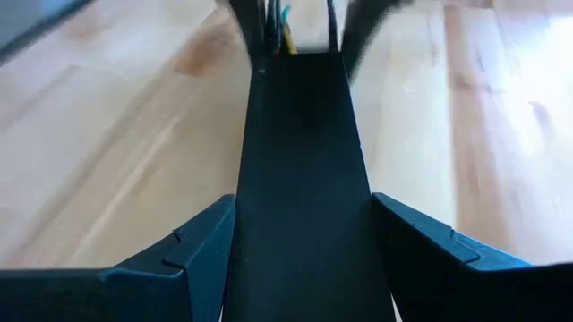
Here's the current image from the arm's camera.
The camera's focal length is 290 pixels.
<question>At what distance from the camera does the spot at pixel (274, 182) appear? Report lengths in cm. Roughly is fine.</question>
<answer>Its depth is about 10 centimeters.</answer>
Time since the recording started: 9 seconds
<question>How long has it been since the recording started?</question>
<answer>It has been 9 seconds since the recording started.</answer>
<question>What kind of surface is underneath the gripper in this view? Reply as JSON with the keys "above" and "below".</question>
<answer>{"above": "gripper", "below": "wooden surface"}</answer>
<question>How far away does the spot at pixel (186, 82) sit from the point where this was shot? Report lengths in cm. Roughly is fine.</question>
<answer>The camera is 22 centimeters from the spot at pixel (186, 82).</answer>
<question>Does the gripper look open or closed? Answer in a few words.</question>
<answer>It looks open.</answer>
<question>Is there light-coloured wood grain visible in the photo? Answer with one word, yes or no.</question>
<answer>Yes</answer>
<question>Is the spot at pixel (339, 262) further away from the camera than the spot at pixel (489, 252)? True or false?</question>
<answer>True</answer>
<question>how far away is the spot at (303, 161) from the camera in this shot
Report lengths in cm. Roughly is fine.</question>
<answer>11 centimeters, roughly.</answer>
